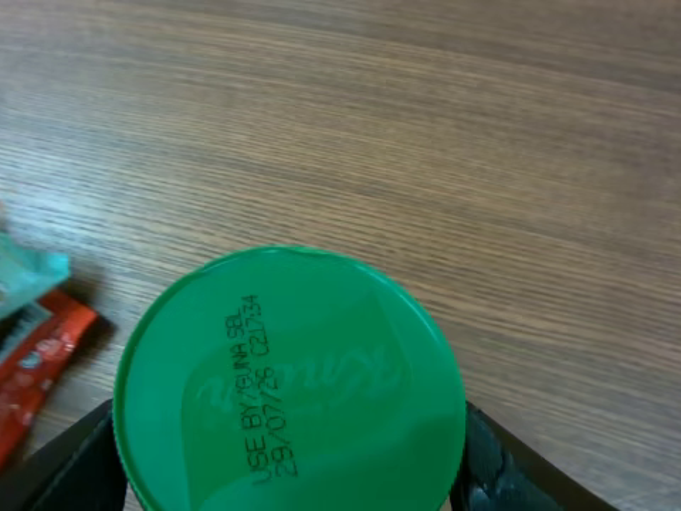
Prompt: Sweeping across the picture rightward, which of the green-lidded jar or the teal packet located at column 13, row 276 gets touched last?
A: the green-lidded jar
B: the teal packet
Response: A

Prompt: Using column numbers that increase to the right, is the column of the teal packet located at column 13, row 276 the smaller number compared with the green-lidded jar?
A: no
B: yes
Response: B

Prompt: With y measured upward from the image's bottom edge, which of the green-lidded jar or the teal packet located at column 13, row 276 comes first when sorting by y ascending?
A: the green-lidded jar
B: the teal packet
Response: A

